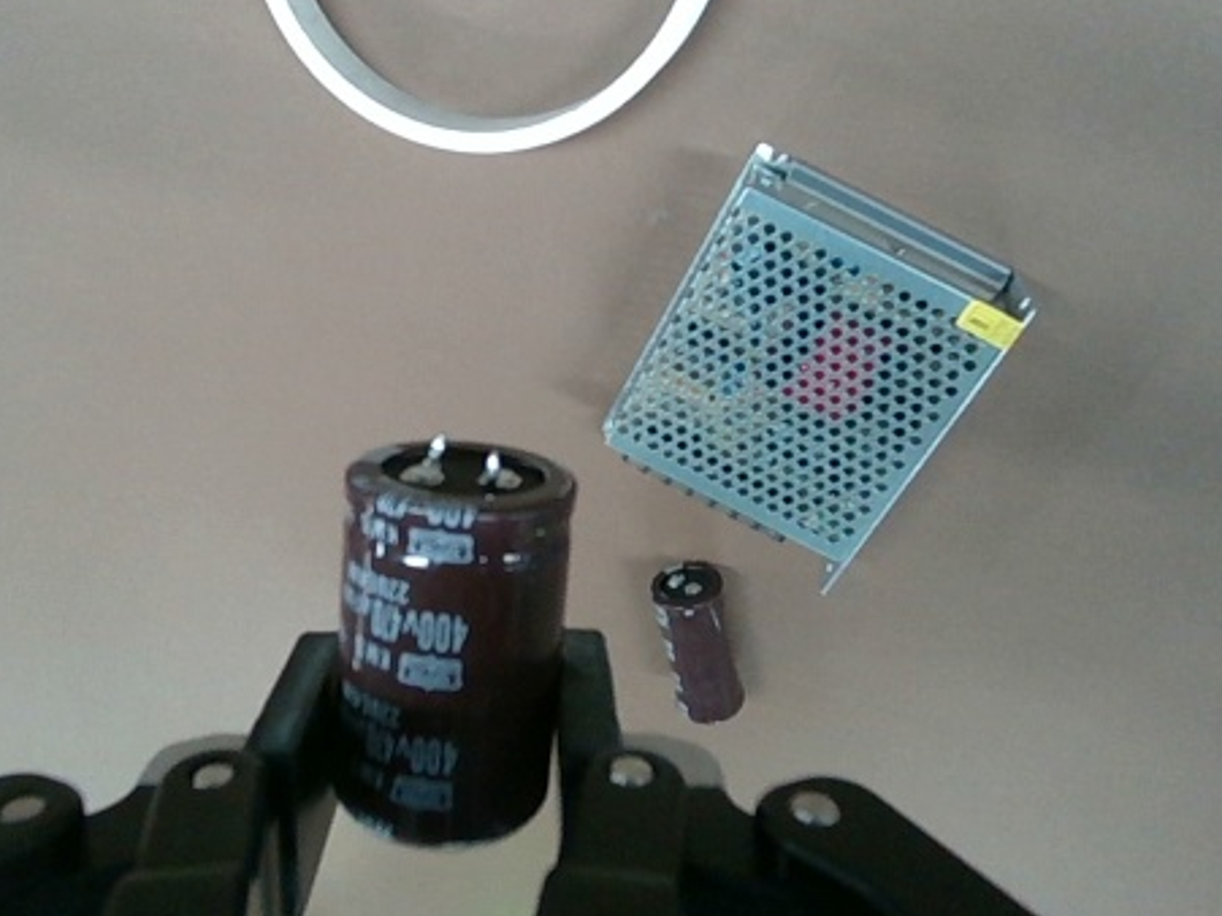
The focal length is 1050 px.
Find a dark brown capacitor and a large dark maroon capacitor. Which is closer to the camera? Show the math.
Dark brown capacitor: at (686, 589), depth ≈ 43.0 cm
Large dark maroon capacitor: at (459, 527), depth ≈ 12.6 cm
Comparison: 12.6 < 43.0
Answer: large dark maroon capacitor
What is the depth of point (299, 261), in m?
0.43
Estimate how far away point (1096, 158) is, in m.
0.34
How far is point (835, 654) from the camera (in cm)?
44.1
